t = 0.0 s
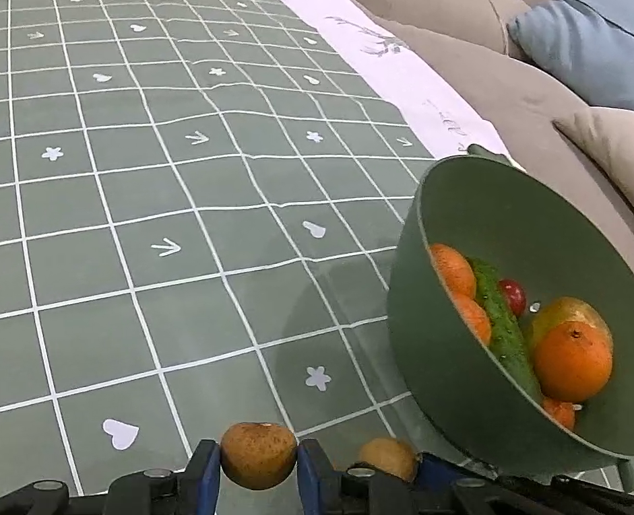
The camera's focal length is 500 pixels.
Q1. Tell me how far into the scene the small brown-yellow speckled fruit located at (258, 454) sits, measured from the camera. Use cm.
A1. Approximately 14.0 cm.

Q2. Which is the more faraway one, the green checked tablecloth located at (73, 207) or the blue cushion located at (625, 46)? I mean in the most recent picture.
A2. The blue cushion.

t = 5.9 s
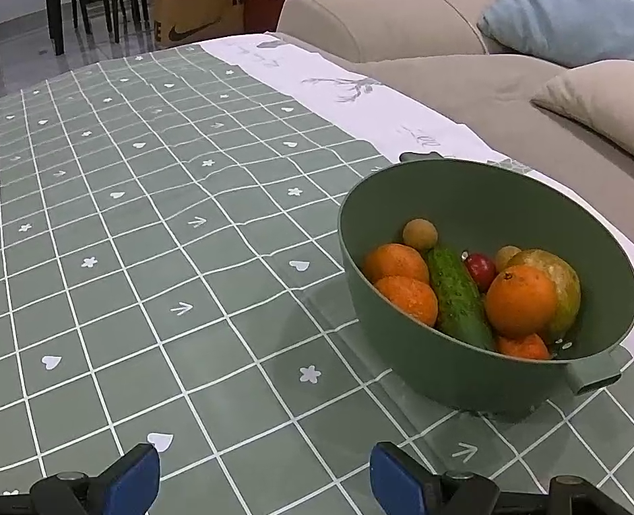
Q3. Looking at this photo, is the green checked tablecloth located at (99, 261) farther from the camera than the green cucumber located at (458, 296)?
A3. Yes.

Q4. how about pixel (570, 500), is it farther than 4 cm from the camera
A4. Yes.

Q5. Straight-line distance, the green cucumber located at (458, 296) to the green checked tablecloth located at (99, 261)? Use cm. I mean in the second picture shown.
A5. Approximately 28.1 cm.

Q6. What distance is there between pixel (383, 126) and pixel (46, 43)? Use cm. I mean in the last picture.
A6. Approximately 321.4 cm.

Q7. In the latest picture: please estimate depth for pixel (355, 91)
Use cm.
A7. Approximately 70.0 cm.

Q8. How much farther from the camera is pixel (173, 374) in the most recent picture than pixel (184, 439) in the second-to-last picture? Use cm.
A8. 10.3 cm.

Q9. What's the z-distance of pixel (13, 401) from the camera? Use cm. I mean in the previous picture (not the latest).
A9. Approximately 17.8 cm.

